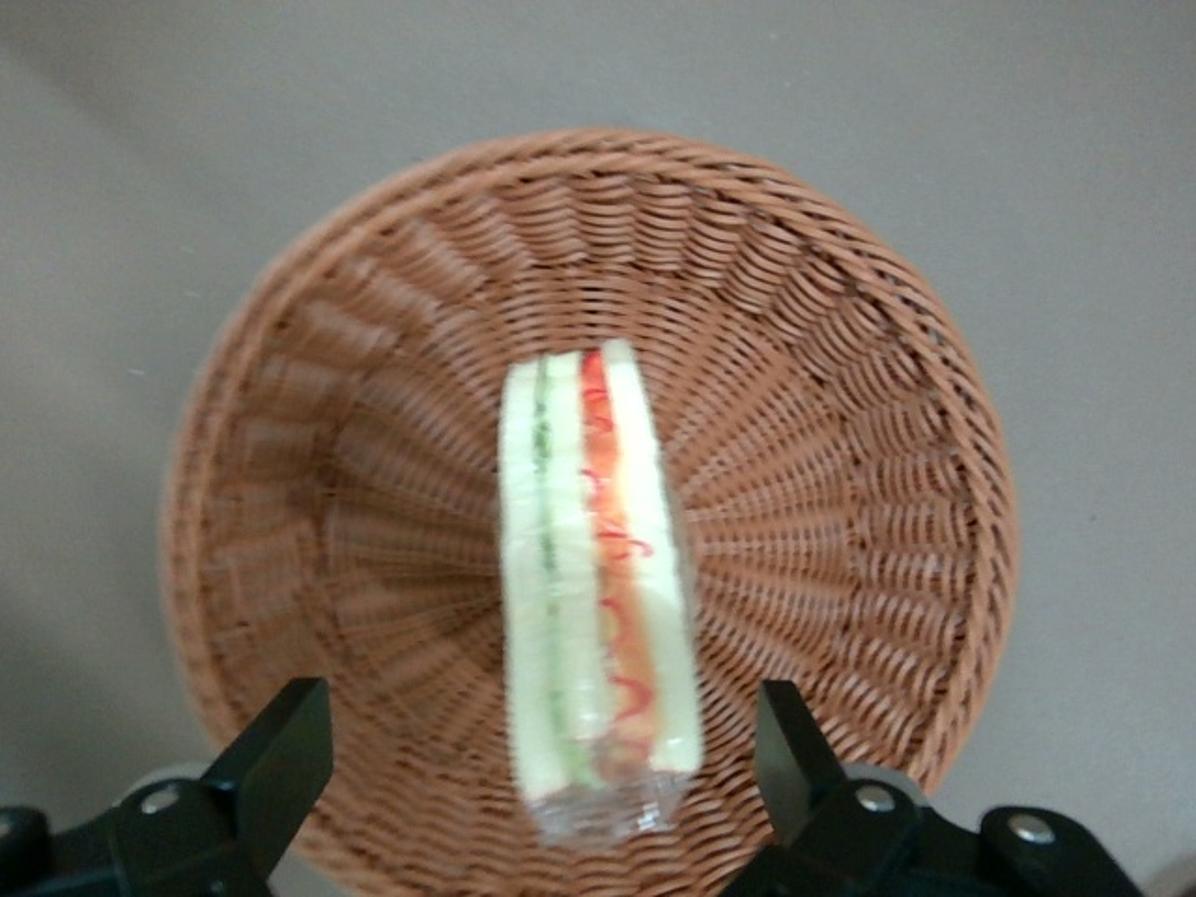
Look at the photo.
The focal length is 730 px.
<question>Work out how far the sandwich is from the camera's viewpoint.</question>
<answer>Approx. 200 mm</answer>
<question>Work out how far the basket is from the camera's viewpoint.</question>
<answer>Approx. 276 mm</answer>
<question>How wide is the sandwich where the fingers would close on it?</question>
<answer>Approx. 52 mm</answer>
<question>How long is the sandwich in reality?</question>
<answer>Approx. 149 mm</answer>
